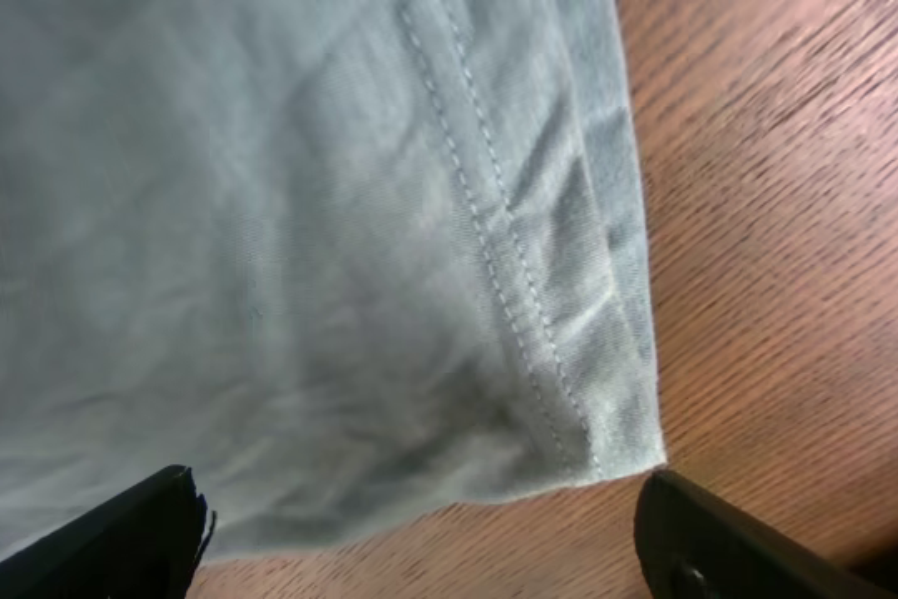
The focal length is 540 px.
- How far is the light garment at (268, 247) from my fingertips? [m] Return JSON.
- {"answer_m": 0.051}
